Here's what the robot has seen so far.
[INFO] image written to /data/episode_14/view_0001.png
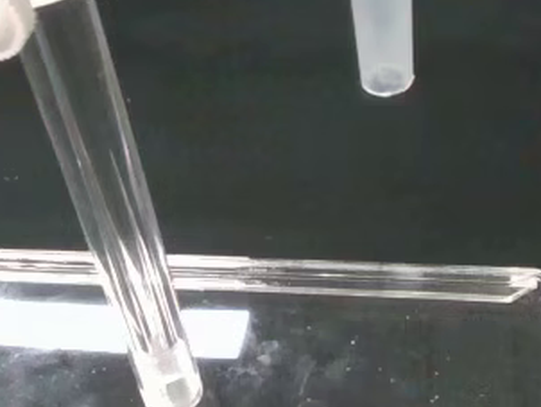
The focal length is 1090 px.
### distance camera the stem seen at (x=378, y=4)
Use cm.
Somewhere near 18.8 centimetres.

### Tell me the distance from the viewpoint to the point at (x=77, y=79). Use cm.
About 19.7 centimetres.

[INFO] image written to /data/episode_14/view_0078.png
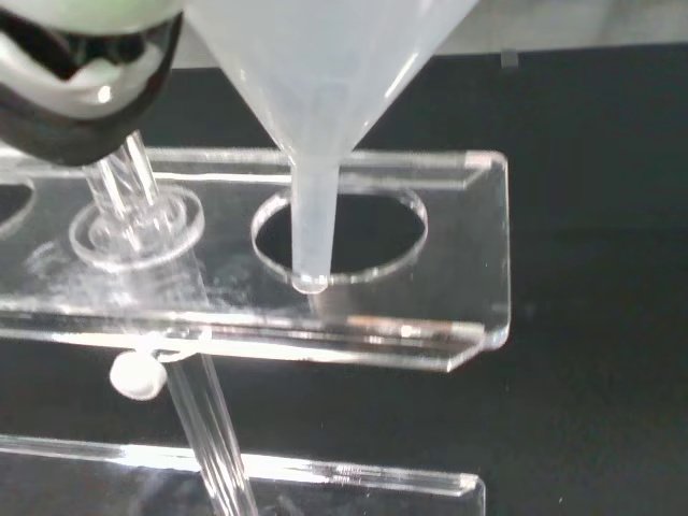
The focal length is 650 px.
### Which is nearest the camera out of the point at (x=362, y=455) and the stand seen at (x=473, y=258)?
The closer one is the stand seen at (x=473, y=258).

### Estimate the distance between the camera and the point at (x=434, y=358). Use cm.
It's roughly 14.1 centimetres from the lens.

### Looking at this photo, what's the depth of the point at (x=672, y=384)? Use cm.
I'd estimate 34.7 centimetres.

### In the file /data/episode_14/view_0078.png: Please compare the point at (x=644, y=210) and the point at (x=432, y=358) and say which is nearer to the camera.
The closer one is the point at (x=432, y=358).

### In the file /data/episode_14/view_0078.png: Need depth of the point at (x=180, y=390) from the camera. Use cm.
Close to 21.0 centimetres.

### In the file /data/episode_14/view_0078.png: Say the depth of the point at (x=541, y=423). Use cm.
About 33.4 centimetres.

